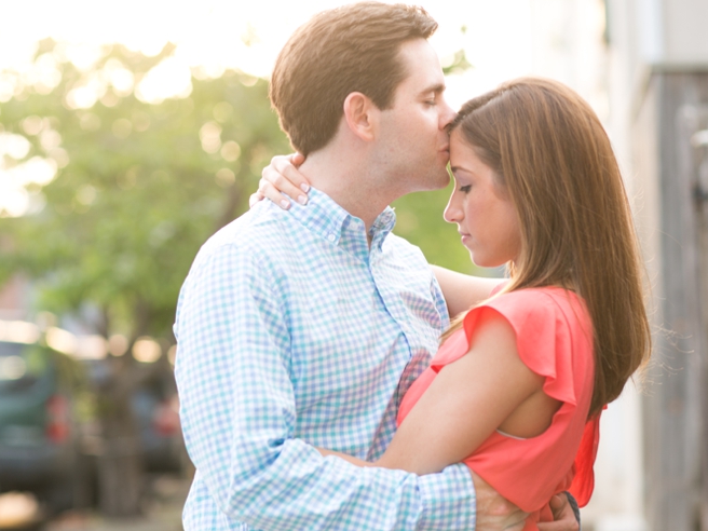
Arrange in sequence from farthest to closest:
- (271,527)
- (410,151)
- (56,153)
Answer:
(56,153)
(410,151)
(271,527)

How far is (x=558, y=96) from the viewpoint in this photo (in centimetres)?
218

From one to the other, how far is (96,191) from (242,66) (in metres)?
1.73

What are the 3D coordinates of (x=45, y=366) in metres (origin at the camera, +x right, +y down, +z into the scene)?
(-2.73, 0.90, 8.94)

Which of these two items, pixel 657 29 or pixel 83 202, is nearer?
pixel 657 29

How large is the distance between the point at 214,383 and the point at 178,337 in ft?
0.60

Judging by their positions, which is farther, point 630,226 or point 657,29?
point 657,29

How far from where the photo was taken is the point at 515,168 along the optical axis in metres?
2.15

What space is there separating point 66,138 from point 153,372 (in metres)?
2.51

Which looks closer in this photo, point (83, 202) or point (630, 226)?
point (630, 226)

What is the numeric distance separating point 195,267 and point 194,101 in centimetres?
700

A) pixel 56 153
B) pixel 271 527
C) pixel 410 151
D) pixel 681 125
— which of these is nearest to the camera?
pixel 271 527

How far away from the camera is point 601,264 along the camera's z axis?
2163mm

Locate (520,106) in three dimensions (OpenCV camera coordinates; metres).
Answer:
(0.36, -0.34, 2.18)

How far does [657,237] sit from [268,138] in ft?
12.4

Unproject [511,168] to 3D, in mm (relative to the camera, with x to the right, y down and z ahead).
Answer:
(335, -206, 2160)

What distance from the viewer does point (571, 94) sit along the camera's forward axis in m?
2.20

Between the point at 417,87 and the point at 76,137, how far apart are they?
695cm

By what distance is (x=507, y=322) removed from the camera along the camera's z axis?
2.01m

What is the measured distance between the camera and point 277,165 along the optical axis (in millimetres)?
2405

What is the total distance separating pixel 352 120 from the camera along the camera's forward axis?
2.30 meters

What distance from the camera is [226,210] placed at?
915 cm

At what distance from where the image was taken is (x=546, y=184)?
7.01ft
